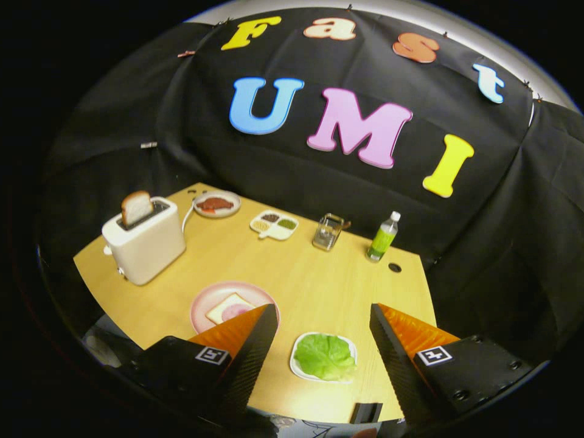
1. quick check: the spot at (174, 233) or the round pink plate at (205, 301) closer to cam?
The round pink plate at (205, 301)
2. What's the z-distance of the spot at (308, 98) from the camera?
64.0cm
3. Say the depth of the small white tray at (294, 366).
28.1cm
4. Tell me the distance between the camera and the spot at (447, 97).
44.6cm
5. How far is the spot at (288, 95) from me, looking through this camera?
65.3cm
